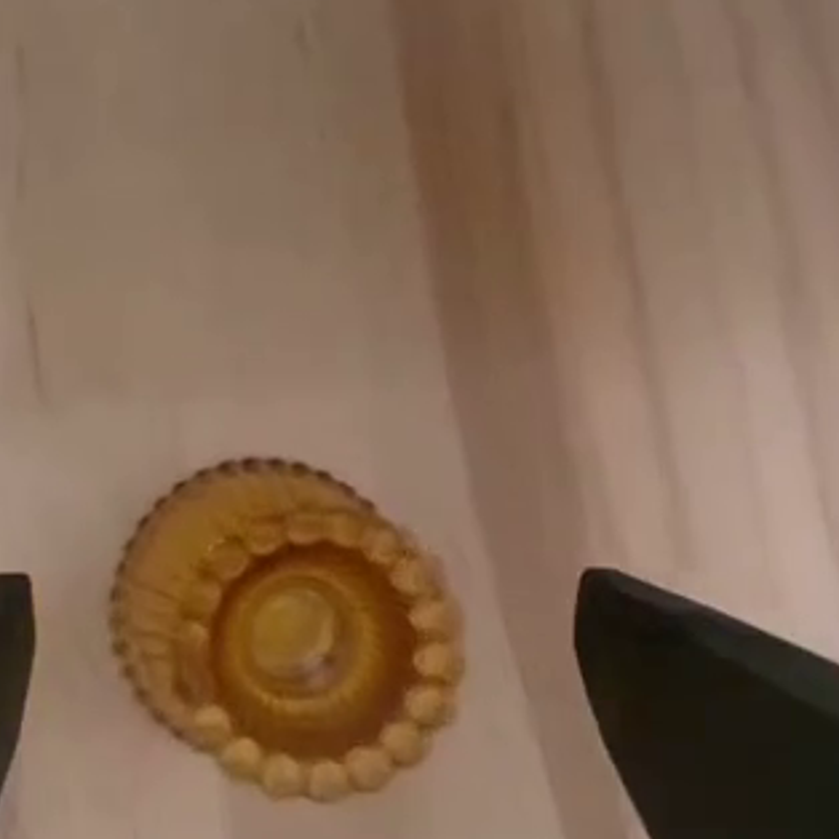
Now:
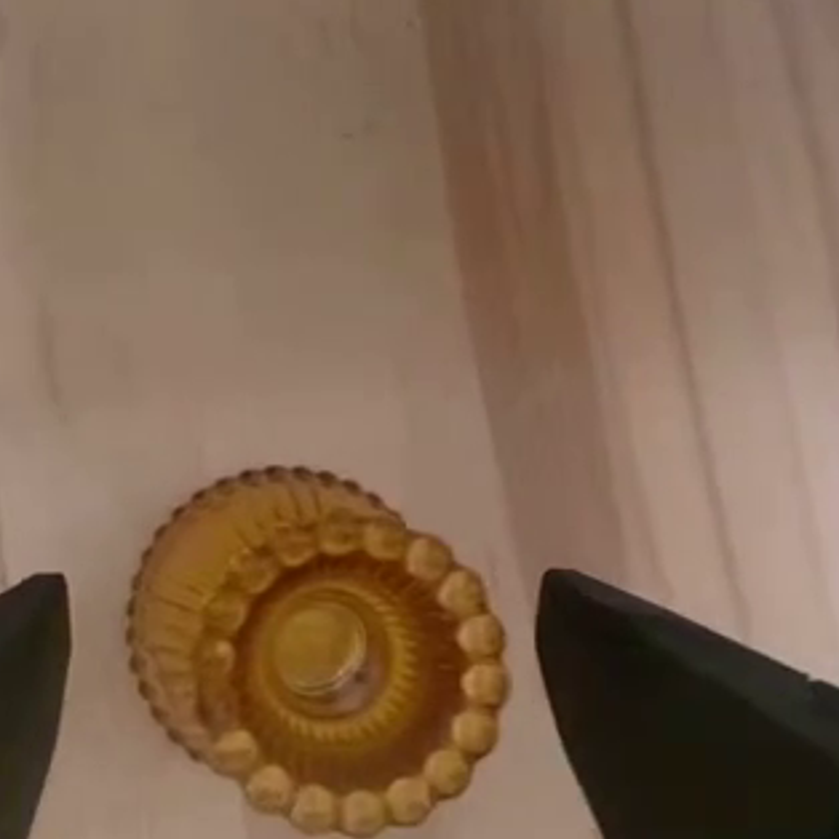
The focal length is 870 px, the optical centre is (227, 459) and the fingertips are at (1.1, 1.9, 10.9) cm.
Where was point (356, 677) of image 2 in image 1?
[325, 658]
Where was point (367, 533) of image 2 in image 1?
[331, 522]
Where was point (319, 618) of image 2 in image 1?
[291, 603]
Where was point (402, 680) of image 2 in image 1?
[366, 659]
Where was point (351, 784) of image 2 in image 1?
[318, 754]
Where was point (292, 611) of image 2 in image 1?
[265, 597]
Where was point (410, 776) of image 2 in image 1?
[370, 746]
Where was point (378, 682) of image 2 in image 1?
[345, 662]
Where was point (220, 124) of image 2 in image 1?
[198, 126]
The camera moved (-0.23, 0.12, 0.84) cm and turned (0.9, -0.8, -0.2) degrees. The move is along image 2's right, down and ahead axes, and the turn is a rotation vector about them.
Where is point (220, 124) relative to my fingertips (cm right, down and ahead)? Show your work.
In image 1: (198, 126)
Lens distortion: small
Corrected for the turn = (198, 126) rotated by (-0.9, 0.8, 0.2) degrees = (211, 142)
Disparity in y = 142 − 124 = 18 px
Pixels from centre = 142 − 459 = -317 px
Depth = (focal length × move down − pixels from centre × move ahead) ÷ disparity = (870 × 0.12 − (-317) × 0.84) ÷ 18 = (104.4 − (-266.28)) ÷ 18 = 370.68 ÷ 18 = 20.6 cm
Right of the camera = (x − centre x) × depth ÷ focal length = (220 − 227) × 20.6 ÷ 870 = -0.2 cm
Down from the camera = (y − centre y) × depth ÷ focal length = (124 − 459) × 20.6 ÷ 870 = -7.9 cm
From the fingertips = (right, down, depth) − fingertips = (-0.2, -7.9, 20.6) − (1.1, 1.9, 10.9) = (-1.3, -9.8, 9.7) cm
Between the fingers? no
